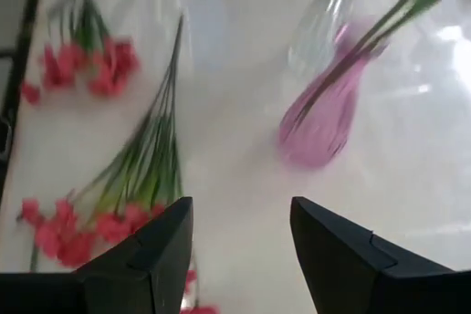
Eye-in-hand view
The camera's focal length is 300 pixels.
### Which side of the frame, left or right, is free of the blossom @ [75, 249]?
right

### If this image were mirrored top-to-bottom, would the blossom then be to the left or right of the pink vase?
left

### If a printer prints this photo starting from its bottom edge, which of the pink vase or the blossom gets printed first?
the blossom

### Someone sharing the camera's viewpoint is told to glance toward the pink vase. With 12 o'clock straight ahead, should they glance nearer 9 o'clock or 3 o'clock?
3 o'clock

